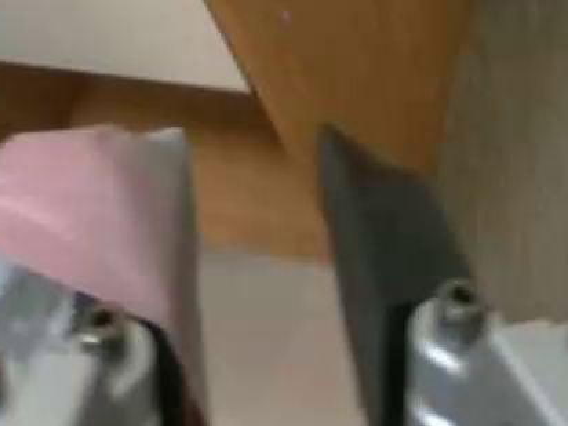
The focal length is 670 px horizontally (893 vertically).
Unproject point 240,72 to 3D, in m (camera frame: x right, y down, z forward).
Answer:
(-0.023, -0.056, 0.350)

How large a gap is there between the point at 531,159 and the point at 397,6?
0.551 ft

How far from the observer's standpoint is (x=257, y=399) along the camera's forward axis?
23.71 inches

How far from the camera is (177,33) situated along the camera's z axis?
342 mm

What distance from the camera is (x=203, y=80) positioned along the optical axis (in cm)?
37.1

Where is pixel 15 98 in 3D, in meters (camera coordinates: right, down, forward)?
(-0.273, -0.087, 0.654)

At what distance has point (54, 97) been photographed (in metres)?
0.70

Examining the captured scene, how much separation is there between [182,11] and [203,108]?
1.066 feet

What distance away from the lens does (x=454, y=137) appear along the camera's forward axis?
2.047ft

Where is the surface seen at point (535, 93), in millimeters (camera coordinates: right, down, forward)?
(218, -80, 609)

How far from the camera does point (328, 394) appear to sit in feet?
1.90

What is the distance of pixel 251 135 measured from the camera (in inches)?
24.30

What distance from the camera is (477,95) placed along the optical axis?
63.0 centimetres

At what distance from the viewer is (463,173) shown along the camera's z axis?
23.92 inches
